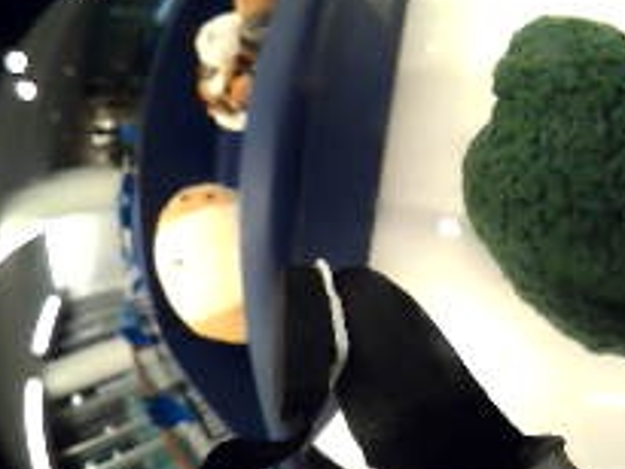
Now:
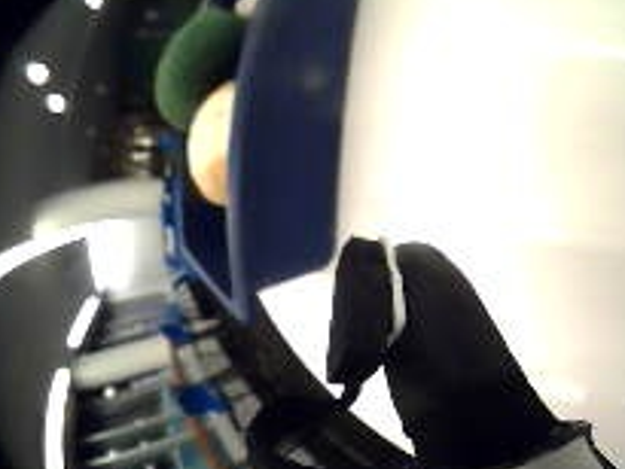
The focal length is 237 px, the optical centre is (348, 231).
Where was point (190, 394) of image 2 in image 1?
[160, 404]
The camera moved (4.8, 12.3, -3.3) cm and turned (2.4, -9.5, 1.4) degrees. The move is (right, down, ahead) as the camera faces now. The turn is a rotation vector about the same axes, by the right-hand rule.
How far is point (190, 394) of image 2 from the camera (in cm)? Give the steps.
In image 1: (160, 404)
Lens distortion: too large to triangulate
Depth by eye ≈ 136.4 cm
